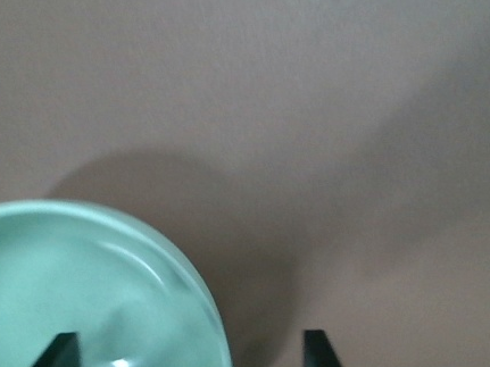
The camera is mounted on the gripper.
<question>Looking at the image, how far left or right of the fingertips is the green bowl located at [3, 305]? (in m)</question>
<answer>0.082 meters left</answer>
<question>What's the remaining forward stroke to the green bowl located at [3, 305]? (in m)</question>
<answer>0.023 meters</answer>
